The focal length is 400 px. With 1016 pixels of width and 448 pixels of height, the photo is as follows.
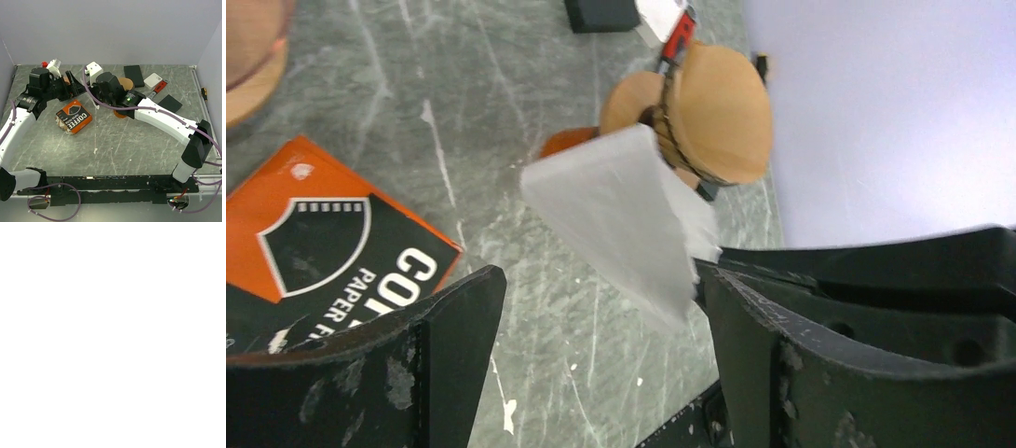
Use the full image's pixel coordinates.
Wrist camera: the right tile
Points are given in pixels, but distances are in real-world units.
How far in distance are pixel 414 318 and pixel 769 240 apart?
73.4cm

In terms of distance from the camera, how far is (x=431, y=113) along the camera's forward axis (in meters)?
0.365

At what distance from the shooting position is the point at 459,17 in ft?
1.276

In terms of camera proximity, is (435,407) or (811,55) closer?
(435,407)

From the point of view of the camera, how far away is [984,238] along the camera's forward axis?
0.390ft

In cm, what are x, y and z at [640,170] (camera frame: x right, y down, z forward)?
(0.7, -2.0, 15.0)

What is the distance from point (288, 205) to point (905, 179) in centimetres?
80.2

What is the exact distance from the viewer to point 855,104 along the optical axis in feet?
2.269

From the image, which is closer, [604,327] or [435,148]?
[435,148]

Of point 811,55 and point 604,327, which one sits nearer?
point 604,327

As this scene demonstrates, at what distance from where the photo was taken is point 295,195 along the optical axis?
25.1cm

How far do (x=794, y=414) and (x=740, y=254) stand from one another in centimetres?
9.5

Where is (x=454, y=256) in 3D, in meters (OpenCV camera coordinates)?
(-0.132, 0.024, 0.319)

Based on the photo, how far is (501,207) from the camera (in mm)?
404

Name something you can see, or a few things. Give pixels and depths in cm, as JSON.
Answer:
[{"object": "coffee filter", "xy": [618, 225], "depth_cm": 16.3}]

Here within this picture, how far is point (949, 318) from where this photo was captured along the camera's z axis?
0.115m

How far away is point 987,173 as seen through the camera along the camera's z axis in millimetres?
588

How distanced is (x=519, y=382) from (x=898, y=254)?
0.364 m
